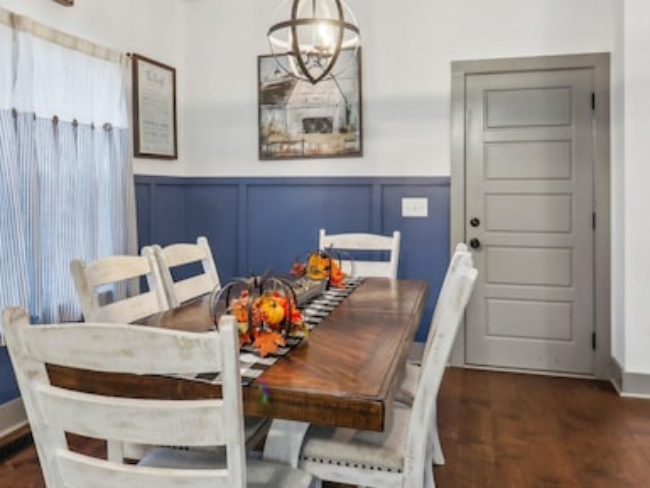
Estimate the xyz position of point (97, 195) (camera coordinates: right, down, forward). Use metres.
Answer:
(-1.32, -0.29, 3.10)

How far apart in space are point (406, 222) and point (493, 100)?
3.28ft

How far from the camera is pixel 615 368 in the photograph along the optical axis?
346 centimetres

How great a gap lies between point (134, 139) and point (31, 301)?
1.31m

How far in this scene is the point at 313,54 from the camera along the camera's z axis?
7.06 ft

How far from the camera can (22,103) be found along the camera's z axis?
2.58m

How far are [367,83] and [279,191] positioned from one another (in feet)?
3.28

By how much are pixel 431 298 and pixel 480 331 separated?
0.40 meters

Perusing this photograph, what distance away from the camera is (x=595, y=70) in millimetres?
3466

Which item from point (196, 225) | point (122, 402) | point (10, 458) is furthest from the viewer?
point (196, 225)

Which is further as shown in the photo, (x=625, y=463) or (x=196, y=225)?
(x=196, y=225)

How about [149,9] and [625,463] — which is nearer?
[625,463]

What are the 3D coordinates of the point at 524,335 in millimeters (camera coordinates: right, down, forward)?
(1323, 599, 3744)

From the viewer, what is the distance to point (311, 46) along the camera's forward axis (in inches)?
84.4

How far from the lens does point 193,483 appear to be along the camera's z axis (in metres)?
1.06

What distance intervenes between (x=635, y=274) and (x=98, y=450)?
10.1 feet

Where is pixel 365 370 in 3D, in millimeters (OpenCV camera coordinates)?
(99, 313, 1392)

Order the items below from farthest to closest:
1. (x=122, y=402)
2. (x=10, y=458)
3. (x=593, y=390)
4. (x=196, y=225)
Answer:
(x=196, y=225)
(x=593, y=390)
(x=10, y=458)
(x=122, y=402)

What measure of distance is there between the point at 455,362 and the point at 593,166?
5.15 feet

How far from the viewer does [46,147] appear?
2.74 metres

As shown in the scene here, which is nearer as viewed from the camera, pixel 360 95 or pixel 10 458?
pixel 10 458

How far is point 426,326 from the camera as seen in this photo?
3820 millimetres

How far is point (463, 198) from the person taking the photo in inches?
146
